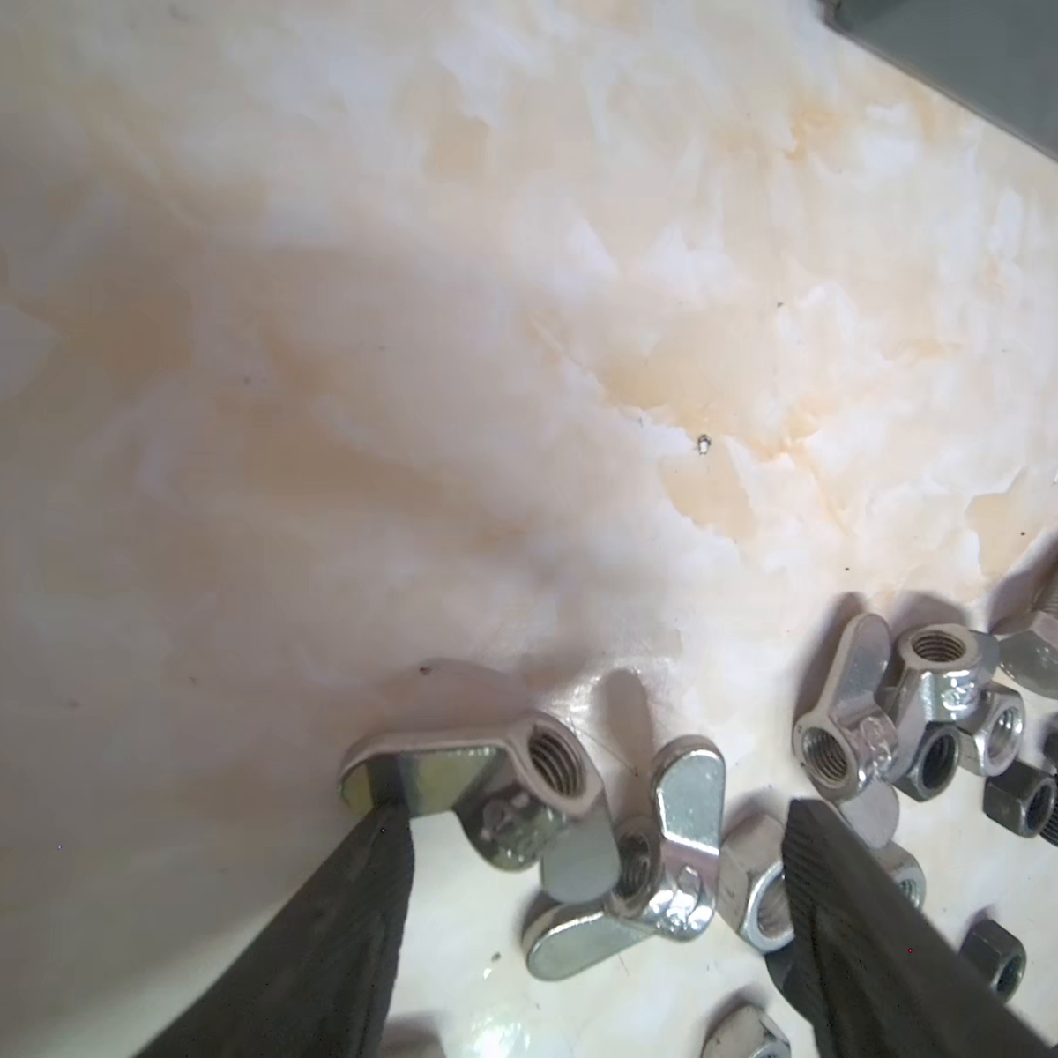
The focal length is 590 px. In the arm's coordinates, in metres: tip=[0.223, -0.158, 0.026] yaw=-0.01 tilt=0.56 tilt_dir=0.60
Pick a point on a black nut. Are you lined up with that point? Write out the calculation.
Black nut: pixel (1020, 791)
Spot straight below the gripper: (572, 828)
Offset right in the picture ≈ 0.166 m
Offset up in the picture ≈ -0.050 m, ignoring height (the point only appears above the landing spot because of the viewpoint)
Picture right, in the arm's axes = (cos(yaw), sin(yaw)) = (cos(-0.01), sin(-0.01)) = (1.000, -0.010)
Picture up, in the arm's axes = (-sin(yaw), cos(yaw)) = (0.010, 1.000)
Move = offset right × picture right + offset up × picture up = 0.166 × (1.000, -0.010) + (-0.050) × (0.010, 1.000) = (0.166, -0.052) m
New position = tip + move = (0.223, -0.158) + (0.166, -0.052) = (0.389, -0.210) m
Distance to move = √(0.166² + (-0.052)²) = 0.174 m
Lined up (within 0.02 m)? 0.174 ≥ 0.02, so no
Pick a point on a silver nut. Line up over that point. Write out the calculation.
Silver nut: pixel (991, 733)
Spot straight below the gripper: (572, 828)
Offset right in the picture ≈ 0.136 m
Offset up in the picture ≈ -0.022 m, ignoring height (the point only appears above the landing spot because of the viewpoint)
Picture right, in the arm's axes = (cos(yaw), sin(yaw)) = (cos(-0.01), sin(-0.01)) = (1.000, -0.010)
Picture up, in the arm's axes = (-sin(yaw), cos(yaw)) = (0.010, 1.000)
Move = offset right × picture right + offset up × picture up = 0.136 × (1.000, -0.010) + (-0.022) × (0.010, 1.000) = (0.136, -0.023) m
New position = tip + move = (0.223, -0.158) + (0.136, -0.023) = (0.359, -0.181) m
Distance to move = √(0.136² + (-0.023)²) = 0.138 m
Lined up before moving (within 0.02 m)? 0.138 ≥ 0.02, so no
